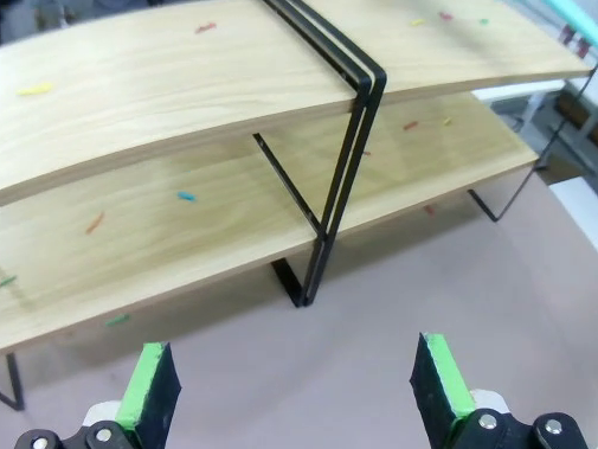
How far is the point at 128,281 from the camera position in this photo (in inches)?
15.46

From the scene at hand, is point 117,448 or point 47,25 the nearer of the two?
point 117,448

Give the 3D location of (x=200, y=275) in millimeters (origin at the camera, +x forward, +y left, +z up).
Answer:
(409, 95, -49)

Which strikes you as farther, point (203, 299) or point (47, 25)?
point (47, 25)

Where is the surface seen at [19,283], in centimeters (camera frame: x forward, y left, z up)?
(36.9, 28.3, -5.9)

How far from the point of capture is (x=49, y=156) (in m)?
0.238

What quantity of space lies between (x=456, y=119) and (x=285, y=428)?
0.506 metres

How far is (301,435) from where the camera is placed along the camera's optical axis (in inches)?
18.72

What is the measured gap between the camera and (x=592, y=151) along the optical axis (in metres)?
2.318

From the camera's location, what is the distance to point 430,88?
34.1 cm

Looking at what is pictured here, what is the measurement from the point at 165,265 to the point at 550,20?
2.289 metres

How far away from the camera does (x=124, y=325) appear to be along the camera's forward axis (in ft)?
1.715

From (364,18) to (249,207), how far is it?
0.777ft

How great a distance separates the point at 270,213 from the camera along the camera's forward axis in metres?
0.466

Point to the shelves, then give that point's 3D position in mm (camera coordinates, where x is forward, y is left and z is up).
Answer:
(204, 75), at (306, 71, 113)

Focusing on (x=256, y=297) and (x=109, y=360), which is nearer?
(x=109, y=360)

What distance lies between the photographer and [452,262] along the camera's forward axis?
66.2cm

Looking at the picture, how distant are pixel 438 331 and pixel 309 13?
17.86 inches
